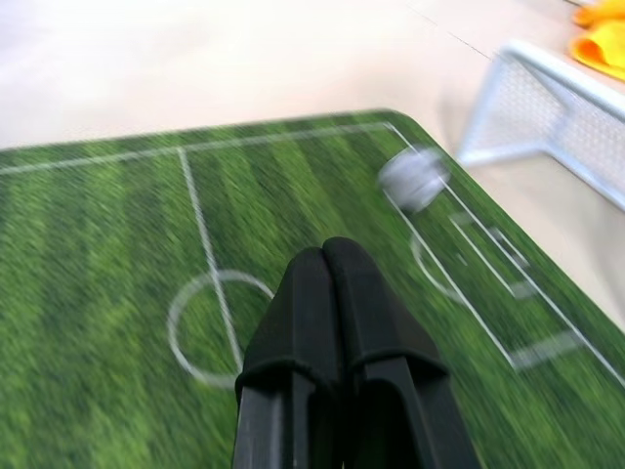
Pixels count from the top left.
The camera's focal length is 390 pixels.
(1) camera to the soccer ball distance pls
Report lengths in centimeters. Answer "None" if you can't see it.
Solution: About 16.3 centimetres
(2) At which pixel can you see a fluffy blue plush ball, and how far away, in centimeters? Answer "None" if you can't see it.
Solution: None
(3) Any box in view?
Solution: No
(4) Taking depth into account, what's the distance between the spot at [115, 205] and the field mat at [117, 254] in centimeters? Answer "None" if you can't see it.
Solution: About 2.5 centimetres
